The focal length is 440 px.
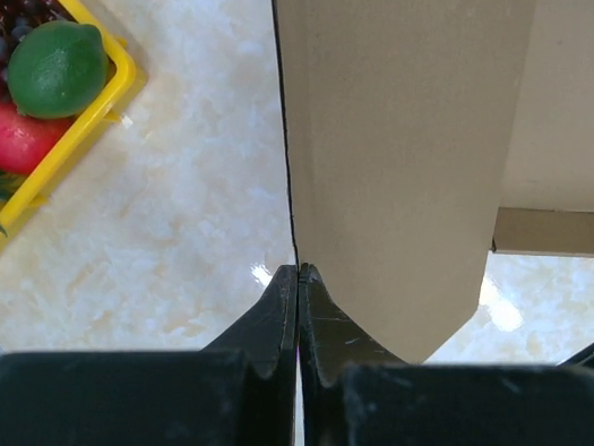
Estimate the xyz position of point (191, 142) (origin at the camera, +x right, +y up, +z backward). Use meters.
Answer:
(-0.104, 0.080, -0.437)

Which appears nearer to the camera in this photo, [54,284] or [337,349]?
[337,349]

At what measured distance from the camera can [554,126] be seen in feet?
1.127

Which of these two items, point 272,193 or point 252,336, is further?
point 272,193

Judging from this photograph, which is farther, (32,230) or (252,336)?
(32,230)

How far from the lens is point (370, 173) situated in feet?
0.632

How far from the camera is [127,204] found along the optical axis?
461 mm

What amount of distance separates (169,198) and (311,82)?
335mm

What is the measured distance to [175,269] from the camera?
46.4cm

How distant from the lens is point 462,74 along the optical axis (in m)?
0.222

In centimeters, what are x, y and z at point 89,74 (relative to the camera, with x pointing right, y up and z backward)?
(-16.5, 11.8, -34.8)

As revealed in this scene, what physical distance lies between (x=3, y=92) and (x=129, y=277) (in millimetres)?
212

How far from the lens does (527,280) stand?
15.80 inches

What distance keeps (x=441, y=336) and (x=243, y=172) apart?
0.233 metres

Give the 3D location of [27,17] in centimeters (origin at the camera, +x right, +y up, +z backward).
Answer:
(-24.7, 18.8, -40.0)

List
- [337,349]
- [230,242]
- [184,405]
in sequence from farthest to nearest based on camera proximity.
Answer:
[230,242] > [337,349] > [184,405]

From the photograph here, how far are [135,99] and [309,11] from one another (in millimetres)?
353

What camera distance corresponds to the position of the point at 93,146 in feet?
1.494

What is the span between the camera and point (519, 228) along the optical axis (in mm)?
366

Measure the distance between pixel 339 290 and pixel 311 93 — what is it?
96 millimetres

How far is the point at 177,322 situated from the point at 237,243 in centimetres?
11.3

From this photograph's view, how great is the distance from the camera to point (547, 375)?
33mm

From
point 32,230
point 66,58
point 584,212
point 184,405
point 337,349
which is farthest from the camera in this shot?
point 32,230
